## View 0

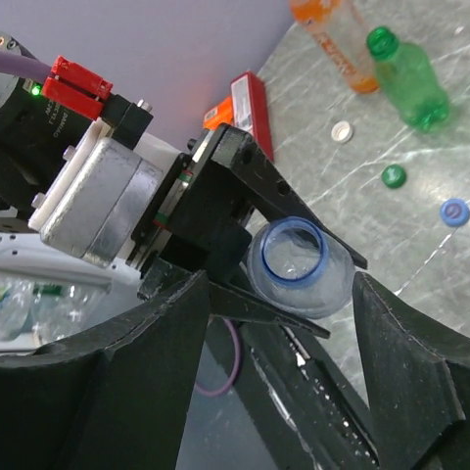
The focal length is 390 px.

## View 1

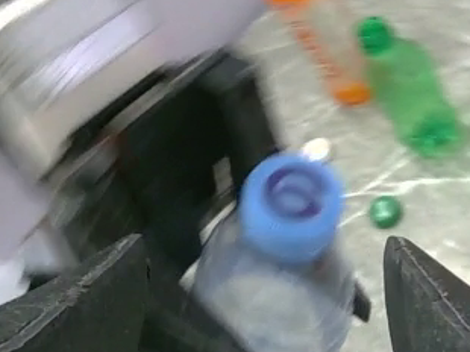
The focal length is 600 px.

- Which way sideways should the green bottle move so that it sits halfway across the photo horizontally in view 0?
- left
